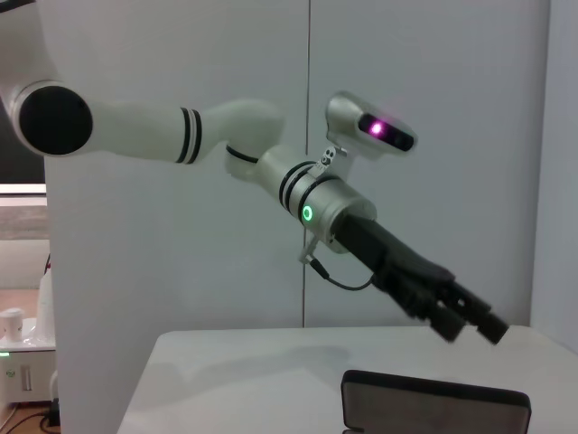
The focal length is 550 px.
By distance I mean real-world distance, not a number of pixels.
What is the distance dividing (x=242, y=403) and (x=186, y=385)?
79mm

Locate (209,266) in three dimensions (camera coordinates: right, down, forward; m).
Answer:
(-0.128, 0.071, 0.822)

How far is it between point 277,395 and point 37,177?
4954mm

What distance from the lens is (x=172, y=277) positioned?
0.818m

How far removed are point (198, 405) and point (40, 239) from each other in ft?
14.145

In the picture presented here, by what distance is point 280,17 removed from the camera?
77.3 centimetres

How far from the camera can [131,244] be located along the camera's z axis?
2.636 ft

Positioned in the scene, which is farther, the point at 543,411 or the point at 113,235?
the point at 113,235

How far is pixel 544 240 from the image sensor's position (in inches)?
33.07

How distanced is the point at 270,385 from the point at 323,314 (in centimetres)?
22.6

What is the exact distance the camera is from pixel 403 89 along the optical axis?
0.809m

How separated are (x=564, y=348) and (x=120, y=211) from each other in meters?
0.662

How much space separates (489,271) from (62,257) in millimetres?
650

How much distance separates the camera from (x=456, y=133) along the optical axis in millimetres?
829

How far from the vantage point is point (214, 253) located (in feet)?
2.687

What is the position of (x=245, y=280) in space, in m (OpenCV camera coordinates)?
(-0.076, 0.094, 0.832)

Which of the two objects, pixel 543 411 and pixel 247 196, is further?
pixel 247 196

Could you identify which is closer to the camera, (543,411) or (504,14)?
(543,411)

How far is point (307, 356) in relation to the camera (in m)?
0.735

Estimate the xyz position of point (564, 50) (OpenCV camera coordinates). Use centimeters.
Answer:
(38.2, -23.9, 78.4)

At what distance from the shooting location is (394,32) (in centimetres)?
79.4
